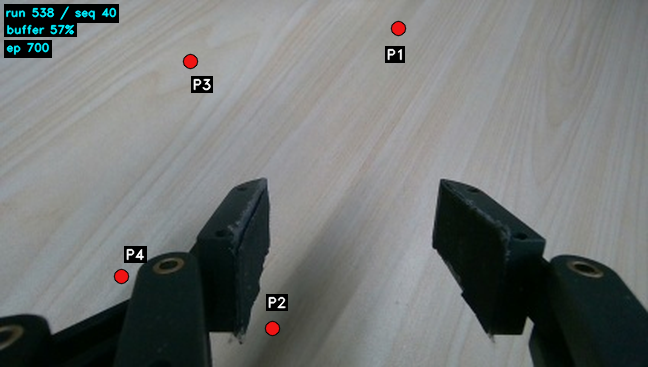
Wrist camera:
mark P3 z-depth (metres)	0.163
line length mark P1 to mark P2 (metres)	0.179
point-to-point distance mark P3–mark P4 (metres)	0.103
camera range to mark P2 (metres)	0.123
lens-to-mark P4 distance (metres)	0.121
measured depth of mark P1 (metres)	0.201
